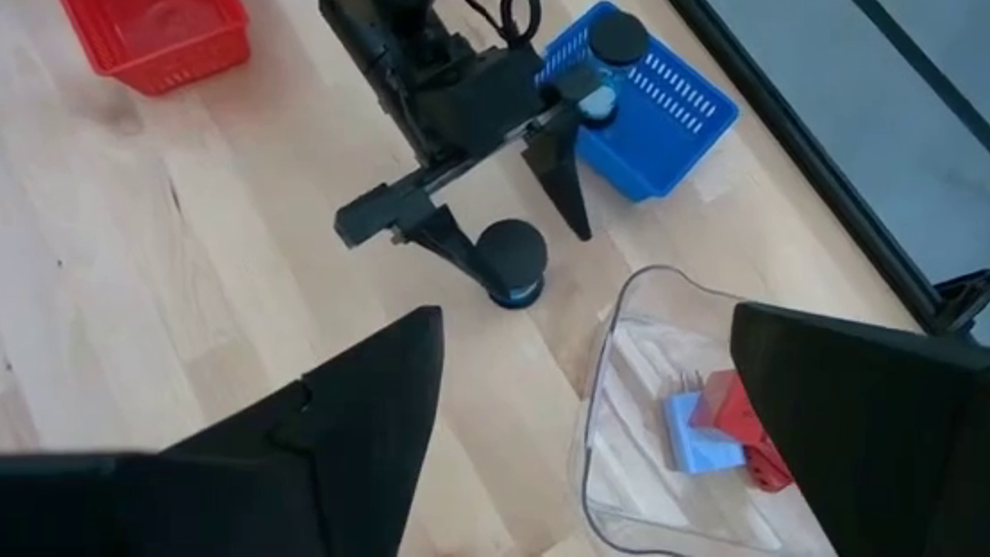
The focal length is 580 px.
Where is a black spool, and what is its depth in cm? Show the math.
Position in the image: (617, 38)
Edges: (606, 14), (630, 62)
Apparent size = √((630 - 606)² + (62 - 14)²) = 54 px
Real size ≈ 4.2 cm
Distance from the camera = focal length × real size / apparent size = 580 × 4.2 / 54 = 45.1 cm
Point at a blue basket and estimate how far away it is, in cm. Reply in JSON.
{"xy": [660, 93], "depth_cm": 52.3}
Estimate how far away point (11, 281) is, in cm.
41.5
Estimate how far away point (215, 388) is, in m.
0.411
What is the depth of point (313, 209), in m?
0.463
